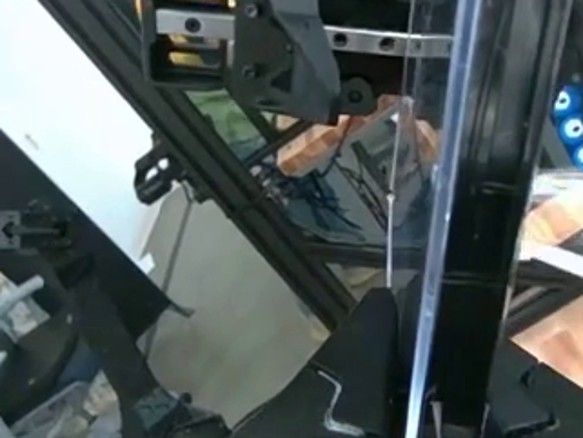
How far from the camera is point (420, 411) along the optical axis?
0.246ft

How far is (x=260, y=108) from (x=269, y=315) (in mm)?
2606

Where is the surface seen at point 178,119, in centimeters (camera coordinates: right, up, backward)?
(-9.5, 8.6, -52.5)

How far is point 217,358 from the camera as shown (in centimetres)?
280.5

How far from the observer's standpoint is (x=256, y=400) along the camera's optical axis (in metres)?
2.348

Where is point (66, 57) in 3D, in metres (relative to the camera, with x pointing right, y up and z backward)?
(-1.271, 0.924, -3.541)

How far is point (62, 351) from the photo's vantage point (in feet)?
7.761

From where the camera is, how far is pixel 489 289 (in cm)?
7.0

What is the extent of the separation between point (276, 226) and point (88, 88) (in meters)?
3.354

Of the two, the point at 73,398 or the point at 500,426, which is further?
the point at 73,398

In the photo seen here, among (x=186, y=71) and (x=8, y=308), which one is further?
(x=8, y=308)

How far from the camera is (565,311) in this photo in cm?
61.1

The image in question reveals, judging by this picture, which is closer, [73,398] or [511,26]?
[511,26]

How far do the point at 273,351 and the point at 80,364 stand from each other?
2.441ft

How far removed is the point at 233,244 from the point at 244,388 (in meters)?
1.426

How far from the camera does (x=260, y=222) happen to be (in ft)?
1.860

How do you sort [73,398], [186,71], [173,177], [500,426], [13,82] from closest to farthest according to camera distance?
[500,426] < [186,71] < [173,177] < [73,398] < [13,82]

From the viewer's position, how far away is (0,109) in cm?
333.4

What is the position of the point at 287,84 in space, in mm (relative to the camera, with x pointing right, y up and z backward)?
(-1, 52, -231)

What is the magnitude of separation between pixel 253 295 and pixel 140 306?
73.4 cm

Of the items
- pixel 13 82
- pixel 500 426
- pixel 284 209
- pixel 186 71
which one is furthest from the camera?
pixel 13 82

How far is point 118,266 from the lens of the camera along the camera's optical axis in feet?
11.039

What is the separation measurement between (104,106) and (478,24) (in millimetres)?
3835
